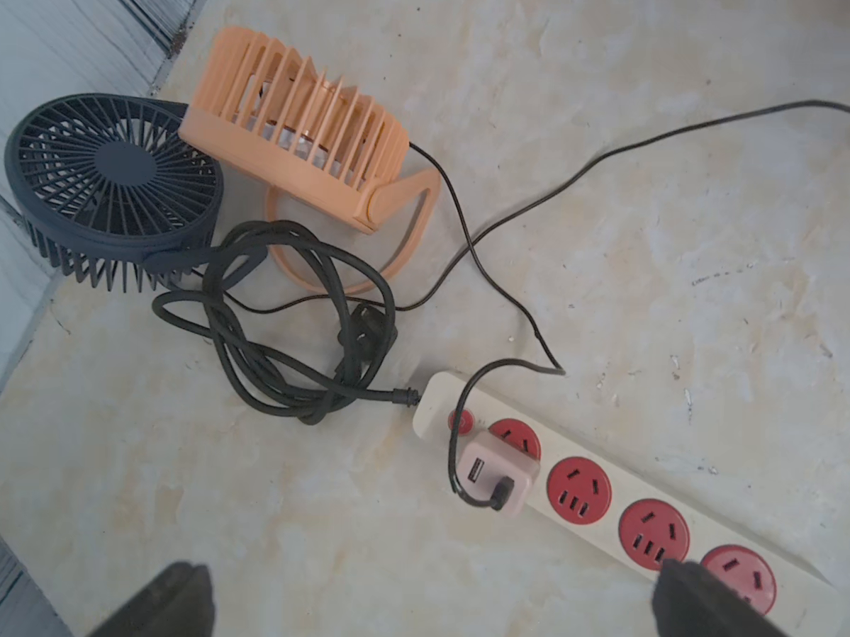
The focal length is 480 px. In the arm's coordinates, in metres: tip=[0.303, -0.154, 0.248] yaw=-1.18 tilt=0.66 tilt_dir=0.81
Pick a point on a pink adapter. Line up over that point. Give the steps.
Pink adapter: at (498, 469)
Where the gripper would land: (523, 439)
Offset right in the image ≈ -0.008 m
Offset up in the image ≈ -0.010 m
Image right, in the arm's axes = (cos(yaw), sin(yaw)) = (cos(-1.18), sin(-1.18)) = (0.381, -0.925)
Image up, in the arm's axes = (-sin(yaw), cos(yaw)) = (0.925, 0.381)
Move = offset right · image right + offset up · image up = -0.008 · (0.381, -0.925) + (-0.010) · (0.925, 0.381) = (-0.012, 0.004) m
New position = tip + move = (0.303, -0.154) + (-0.012, 0.004) = (0.291, -0.150) m
Length of the move = √((-0.012)² + 0.004²) = 0.013 m
Lined up before moving (within 0.02 m)? 0.013 < 0.02, so yes
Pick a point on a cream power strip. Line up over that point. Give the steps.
Cream power strip: at (577, 493)
Where the gripper would land: (523, 439)
Offset right in the image ≈ 0.030 m
Offset up in the image ≈ -0.029 m
Image right, in the arm's axes = (cos(yaw), sin(yaw)) = (cos(-1.18), sin(-1.18)) = (0.381, -0.925)
Image up, in the arm's axes = (-sin(yaw), cos(yaw)) = (0.925, 0.381)
Move = offset right · image right + offset up · image up = 0.030 · (0.381, -0.925) + (-0.029) · (0.925, 0.381) = (-0.015, -0.039) m
New position = tip + move = (0.303, -0.154) + (-0.015, -0.039) = (0.288, -0.193) m
Length of the move = √((-0.015)² + (-0.039)²) = 0.042 m
Lined up before moving (within 0.02 m)? 0.042 ≥ 0.02, so no
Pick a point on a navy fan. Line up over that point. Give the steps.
Navy fan: at (118, 187)
Where the gripper would land: (523, 439)
Offset right in the image ≈ -0.250 m
Offset up in the image ≈ 0.152 m
Image right, in the arm's axes = (cos(yaw), sin(yaw)) = (cos(-1.18), sin(-1.18)) = (0.381, -0.925)
Image up, in the arm's axes = (-sin(yaw), cos(yaw)) = (0.925, 0.381)
Move = offset right · image right + offset up · image up = -0.250 · (0.381, -0.925) + 0.152 · (0.925, 0.381) = (0.045, 0.289) m
New position = tip + move = (0.303, -0.154) + (0.045, 0.289) = (0.348, 0.135) m
Length of the move = √(0.045² + 0.289²) = 0.292 m
Lined up before moving (within 0.02 m)? 0.292 ≥ 0.02, so no
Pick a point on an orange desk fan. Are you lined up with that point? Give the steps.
Orange desk fan: at (303, 128)
Where the gripper would land: (523, 439)
Offset right in the image ≈ -0.096 m
Offset up in the image ≈ 0.154 m
Image right, in the arm's axes = (cos(yaw), sin(yaw)) = (cos(-1.18), sin(-1.18)) = (0.381, -0.925)
Image up, in the arm's axes = (-sin(yaw), cos(yaw)) = (0.925, 0.381)
Move = offset right · image right + offset up · image up = -0.096 · (0.381, -0.925) + 0.154 · (0.925, 0.381) = (0.106, 0.147) m
New position = tip + move = (0.303, -0.154) + (0.106, 0.147) = (0.409, -0.007) m
Length of the move = √(0.106² + 0.147²) = 0.181 m
Lined up (within 0.02 m)? 0.181 ≥ 0.02, so no
